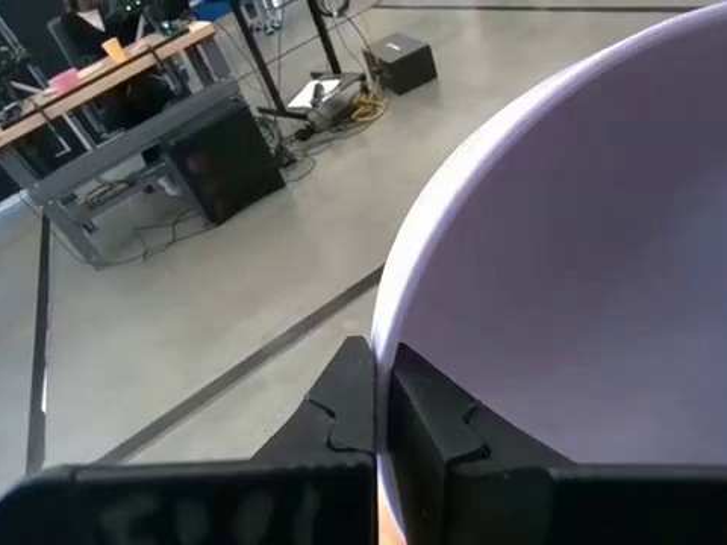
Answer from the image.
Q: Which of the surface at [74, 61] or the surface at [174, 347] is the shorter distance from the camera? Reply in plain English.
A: Closer: the surface at [174, 347]
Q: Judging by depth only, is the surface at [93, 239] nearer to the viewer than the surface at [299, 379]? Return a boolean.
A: False
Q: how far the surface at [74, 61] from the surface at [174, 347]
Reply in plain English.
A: I get 218 cm.
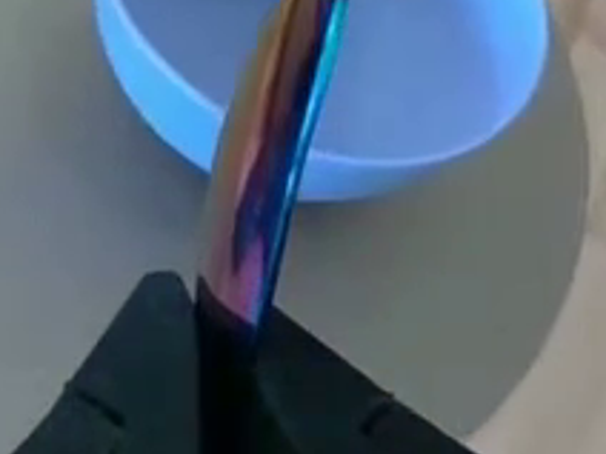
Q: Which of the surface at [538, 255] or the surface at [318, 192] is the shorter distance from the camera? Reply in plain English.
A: Closer: the surface at [318, 192]
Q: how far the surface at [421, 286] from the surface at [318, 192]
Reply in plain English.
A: I get 8 cm.
